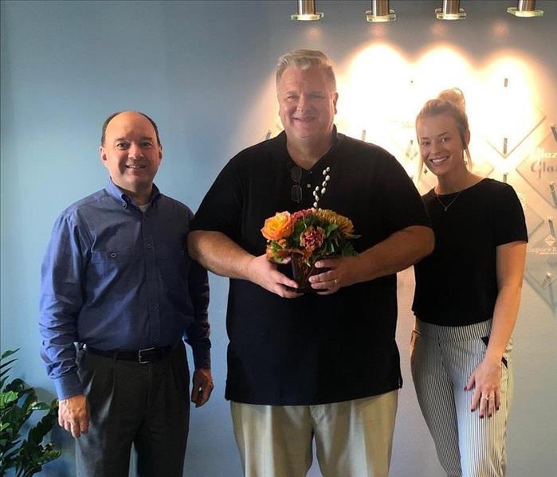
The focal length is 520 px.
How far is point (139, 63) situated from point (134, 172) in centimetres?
93

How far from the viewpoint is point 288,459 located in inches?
62.6

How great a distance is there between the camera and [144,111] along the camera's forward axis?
2.36 metres

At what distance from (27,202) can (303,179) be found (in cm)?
151

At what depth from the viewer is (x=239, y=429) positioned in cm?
160

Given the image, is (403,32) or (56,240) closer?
(56,240)

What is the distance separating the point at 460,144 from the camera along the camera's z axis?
1.70 metres

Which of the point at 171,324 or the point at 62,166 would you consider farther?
the point at 62,166

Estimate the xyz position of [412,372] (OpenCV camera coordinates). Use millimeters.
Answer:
(470, 470, 1840)

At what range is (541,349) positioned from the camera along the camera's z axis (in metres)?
2.39

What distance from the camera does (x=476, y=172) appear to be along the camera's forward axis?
2.37 metres

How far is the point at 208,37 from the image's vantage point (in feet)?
7.63

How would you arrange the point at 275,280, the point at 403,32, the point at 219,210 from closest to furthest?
the point at 275,280 → the point at 219,210 → the point at 403,32

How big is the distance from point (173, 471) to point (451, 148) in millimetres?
1377

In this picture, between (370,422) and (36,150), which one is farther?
(36,150)

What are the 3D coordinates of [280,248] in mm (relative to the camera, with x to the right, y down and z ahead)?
(4, 23, 1259)

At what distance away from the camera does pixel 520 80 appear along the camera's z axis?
231 cm

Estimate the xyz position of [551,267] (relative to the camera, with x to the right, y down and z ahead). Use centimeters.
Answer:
(123, 13, 235)

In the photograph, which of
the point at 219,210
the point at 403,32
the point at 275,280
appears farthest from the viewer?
the point at 403,32

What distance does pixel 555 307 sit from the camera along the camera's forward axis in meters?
2.36

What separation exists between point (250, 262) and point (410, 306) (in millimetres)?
1211

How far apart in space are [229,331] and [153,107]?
4.03ft

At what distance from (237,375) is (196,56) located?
146cm
